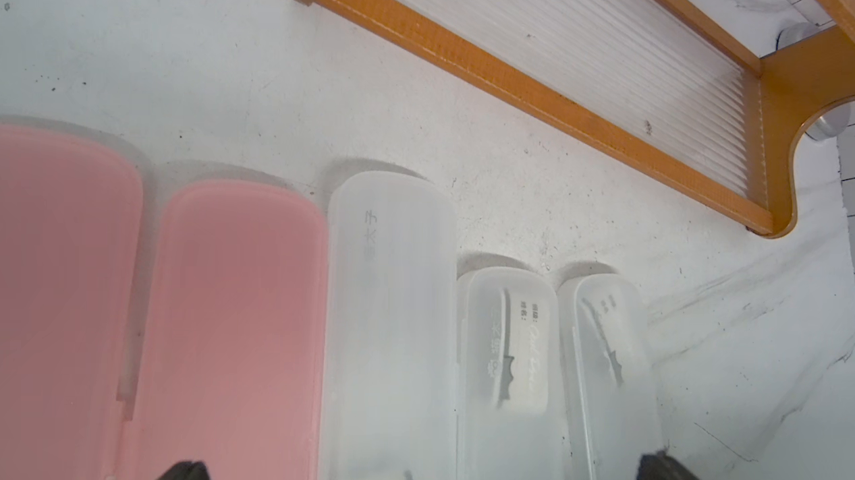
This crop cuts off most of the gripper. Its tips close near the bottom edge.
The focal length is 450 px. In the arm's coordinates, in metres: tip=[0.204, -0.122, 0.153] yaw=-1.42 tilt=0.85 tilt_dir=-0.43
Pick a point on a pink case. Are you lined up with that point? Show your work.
Pink case: pixel (233, 356)
Spot straight below the gripper: (257, 395)
Offset right in the image ~ -0.011 m
Offset up in the image ~ 0.016 m
Image right, in the arm's axes = (cos(yaw), sin(yaw)) = (cos(-1.42), sin(-1.42)) = (0.150, -0.989)
Image up, in the arm's axes = (-sin(yaw), cos(yaw)) = (0.989, 0.150)
Move = offset right * image right + offset up * image up = -0.011 * (0.150, -0.989) + 0.016 * (0.989, 0.150) = (0.014, 0.013) m
Goal = tip + move = (0.204, -0.122) + (0.014, 0.013) = (0.218, -0.109) m
Length of the move = sqrt(0.014**2 + 0.013**2) = 0.019 m
Lined up (within 0.02 m)? 0.019 < 0.02, so yes
